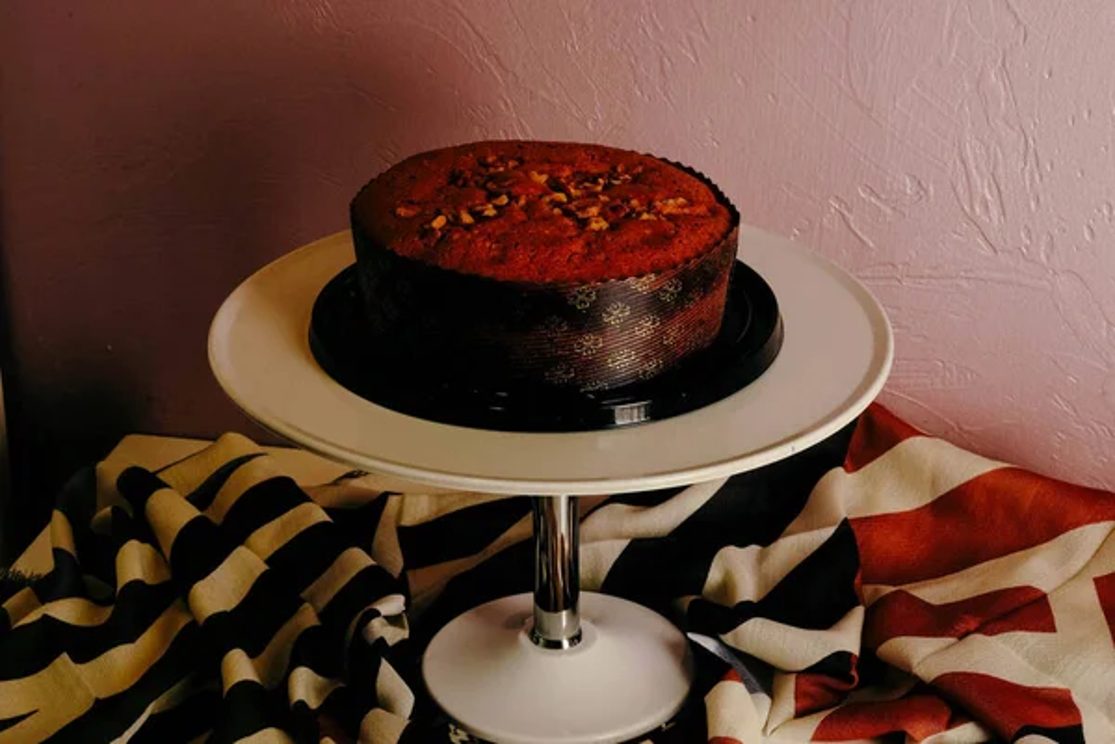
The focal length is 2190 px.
What's the distance to the chrome stem of cake stand from the camera position? Roughly is fine. Don't use digits. One hundred ten centimetres
depth of the spot at (x=995, y=547)
Roughly is fine. Don't use digits. One hundred seventeen centimetres
What's the depth of the cake at (x=541, y=265) in this frame? Roughly is fine. Don't use digits. Ninety-six centimetres
how far away is the black serving tray from the camera in this shot
Roughly is fine. Don't use digits. Ninety-seven centimetres
